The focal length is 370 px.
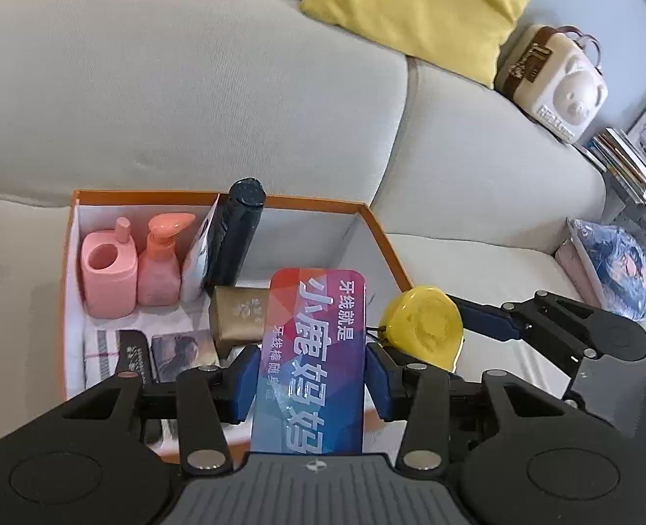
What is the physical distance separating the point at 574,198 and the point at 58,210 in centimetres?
110.5

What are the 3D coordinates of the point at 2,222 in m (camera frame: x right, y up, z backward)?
(-0.373, 0.049, -0.305)

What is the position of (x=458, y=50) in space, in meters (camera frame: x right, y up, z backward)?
(0.225, 0.349, -0.505)

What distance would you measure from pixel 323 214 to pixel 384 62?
0.270 m

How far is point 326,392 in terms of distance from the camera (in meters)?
0.129

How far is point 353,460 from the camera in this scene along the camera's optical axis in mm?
61

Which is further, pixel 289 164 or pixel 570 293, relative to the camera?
pixel 570 293

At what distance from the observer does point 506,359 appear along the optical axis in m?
0.495

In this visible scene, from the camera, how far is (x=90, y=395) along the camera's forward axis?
7.5 centimetres

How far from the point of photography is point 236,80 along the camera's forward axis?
15.43 inches

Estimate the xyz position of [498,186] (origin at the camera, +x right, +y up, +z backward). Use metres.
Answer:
(0.346, 0.151, -0.658)

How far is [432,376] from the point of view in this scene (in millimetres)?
95

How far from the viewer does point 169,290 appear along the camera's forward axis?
31.1 cm

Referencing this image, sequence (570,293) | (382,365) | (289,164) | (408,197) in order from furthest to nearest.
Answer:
(570,293) → (408,197) → (289,164) → (382,365)

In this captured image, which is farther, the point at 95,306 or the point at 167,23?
the point at 167,23

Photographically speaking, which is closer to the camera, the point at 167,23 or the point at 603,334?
the point at 603,334

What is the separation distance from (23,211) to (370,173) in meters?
0.482

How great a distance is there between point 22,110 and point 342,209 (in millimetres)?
392

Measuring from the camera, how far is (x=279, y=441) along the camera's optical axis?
0.119m

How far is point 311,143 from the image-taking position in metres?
0.473

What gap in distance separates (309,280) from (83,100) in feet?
1.207

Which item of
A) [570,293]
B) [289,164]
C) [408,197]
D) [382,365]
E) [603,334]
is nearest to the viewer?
[382,365]

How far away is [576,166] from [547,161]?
0.182 m
